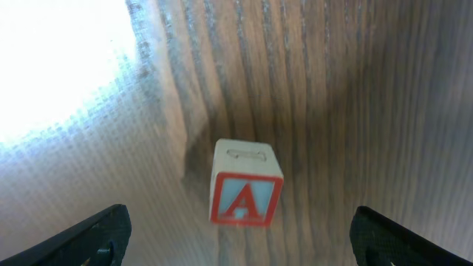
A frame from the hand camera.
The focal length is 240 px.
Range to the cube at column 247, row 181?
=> It's roughly 10.5 centimetres from the lens.
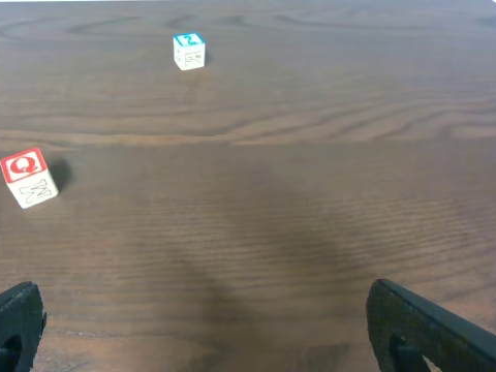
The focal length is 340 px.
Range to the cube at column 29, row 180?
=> It's roughly 25.3 centimetres from the lens.
